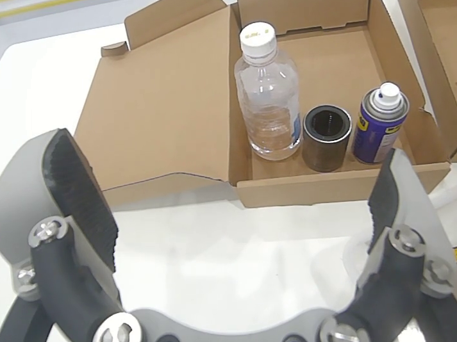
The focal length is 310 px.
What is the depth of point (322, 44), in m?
0.484
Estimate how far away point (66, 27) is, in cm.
220.2
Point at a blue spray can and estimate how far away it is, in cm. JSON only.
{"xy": [382, 124], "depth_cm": 29.5}
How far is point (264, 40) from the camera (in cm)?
27.1
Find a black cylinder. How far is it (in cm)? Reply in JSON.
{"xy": [328, 127], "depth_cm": 33.5}
